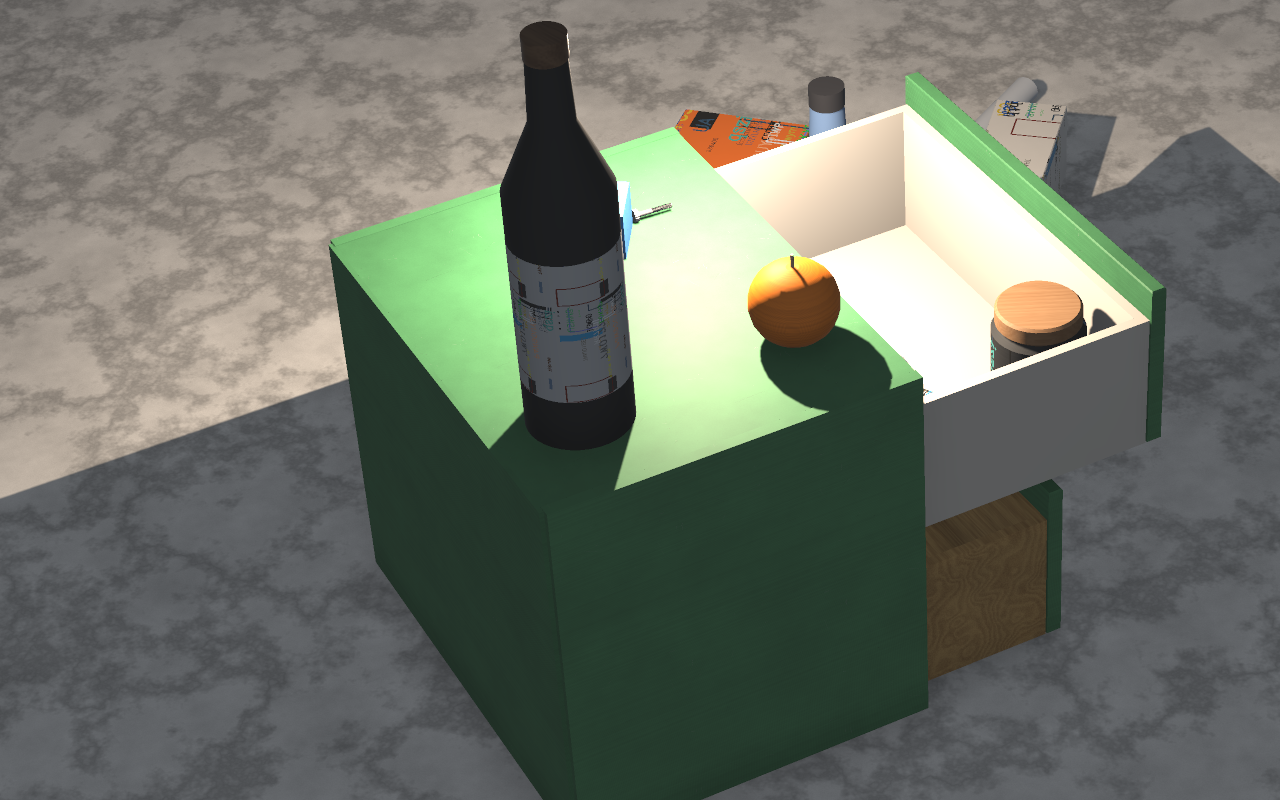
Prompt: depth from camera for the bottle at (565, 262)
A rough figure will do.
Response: about 2.1 meters

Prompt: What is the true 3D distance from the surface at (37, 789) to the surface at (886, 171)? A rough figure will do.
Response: about 0.8 meters

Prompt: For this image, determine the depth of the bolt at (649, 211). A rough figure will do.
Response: about 2.4 meters

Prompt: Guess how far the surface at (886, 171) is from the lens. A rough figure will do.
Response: about 2.6 meters

